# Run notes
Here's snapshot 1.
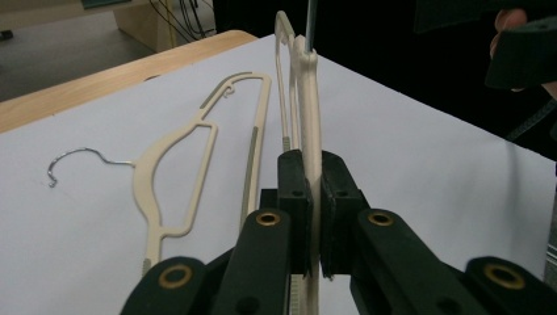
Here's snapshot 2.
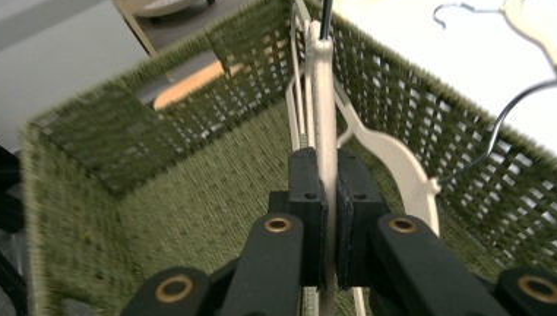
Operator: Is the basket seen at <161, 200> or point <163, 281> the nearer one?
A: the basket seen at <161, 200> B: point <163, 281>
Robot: B
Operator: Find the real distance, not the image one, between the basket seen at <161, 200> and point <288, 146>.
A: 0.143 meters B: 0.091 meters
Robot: A
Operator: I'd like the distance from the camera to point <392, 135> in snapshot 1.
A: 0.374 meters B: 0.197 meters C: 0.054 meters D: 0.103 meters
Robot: A
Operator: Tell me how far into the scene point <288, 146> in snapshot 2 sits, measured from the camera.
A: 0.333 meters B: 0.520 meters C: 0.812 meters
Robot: A
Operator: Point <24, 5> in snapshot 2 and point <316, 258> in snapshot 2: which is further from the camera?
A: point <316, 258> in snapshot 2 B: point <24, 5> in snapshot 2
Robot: B
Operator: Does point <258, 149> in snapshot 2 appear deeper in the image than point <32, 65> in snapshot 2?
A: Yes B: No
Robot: B
